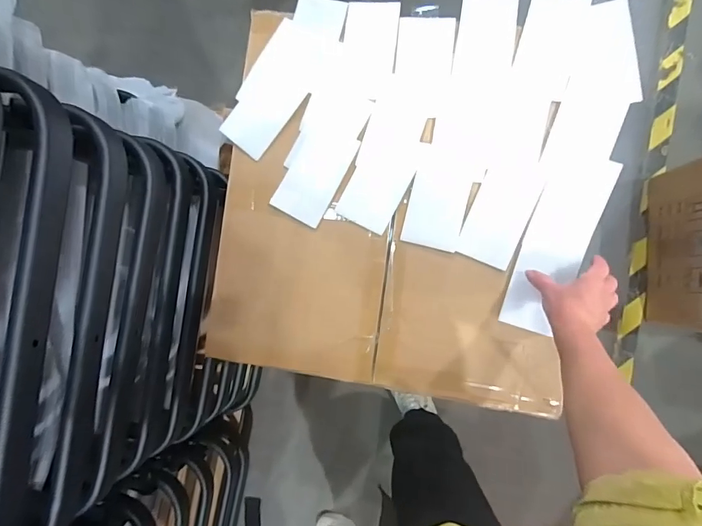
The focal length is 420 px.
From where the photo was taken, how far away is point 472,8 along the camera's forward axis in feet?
2.034

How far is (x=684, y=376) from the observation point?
114.1 centimetres

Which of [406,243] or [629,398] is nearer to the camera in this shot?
[629,398]

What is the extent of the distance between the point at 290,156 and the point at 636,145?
965 mm

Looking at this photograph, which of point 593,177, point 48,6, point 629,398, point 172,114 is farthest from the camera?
point 48,6

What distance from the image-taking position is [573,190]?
22.83 inches

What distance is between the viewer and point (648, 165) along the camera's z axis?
1098mm

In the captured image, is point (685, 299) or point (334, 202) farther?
point (685, 299)

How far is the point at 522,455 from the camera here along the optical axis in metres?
1.135

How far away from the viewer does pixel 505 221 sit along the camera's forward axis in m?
0.600

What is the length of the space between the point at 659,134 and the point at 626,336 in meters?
0.535

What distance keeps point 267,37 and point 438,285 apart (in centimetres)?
47.0

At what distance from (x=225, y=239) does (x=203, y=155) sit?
0.409 metres

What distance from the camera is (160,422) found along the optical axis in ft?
2.228

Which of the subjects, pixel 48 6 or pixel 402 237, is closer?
pixel 402 237

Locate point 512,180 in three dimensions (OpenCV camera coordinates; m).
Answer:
(0.228, -0.117, 0.602)

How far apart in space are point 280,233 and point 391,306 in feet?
0.656

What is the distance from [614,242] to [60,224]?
1.218 meters

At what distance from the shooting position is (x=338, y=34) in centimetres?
64.4

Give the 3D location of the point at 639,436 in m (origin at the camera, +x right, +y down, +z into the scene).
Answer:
(0.229, 0.138, 0.339)

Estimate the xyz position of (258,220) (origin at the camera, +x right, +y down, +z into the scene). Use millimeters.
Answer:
(-143, -66, 640)

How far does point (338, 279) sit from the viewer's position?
24.27 inches

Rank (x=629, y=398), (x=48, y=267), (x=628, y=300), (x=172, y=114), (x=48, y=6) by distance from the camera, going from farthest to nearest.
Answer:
(x=48, y=6) > (x=628, y=300) > (x=172, y=114) > (x=48, y=267) > (x=629, y=398)
